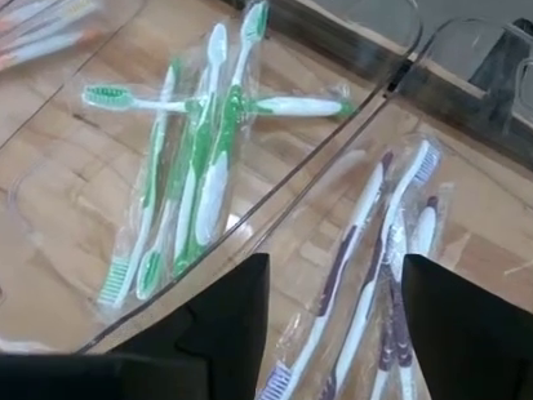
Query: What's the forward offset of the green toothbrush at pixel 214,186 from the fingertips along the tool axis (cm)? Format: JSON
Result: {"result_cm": 15.4}
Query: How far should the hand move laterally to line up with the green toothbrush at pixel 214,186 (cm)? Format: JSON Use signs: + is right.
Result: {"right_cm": -6.3}
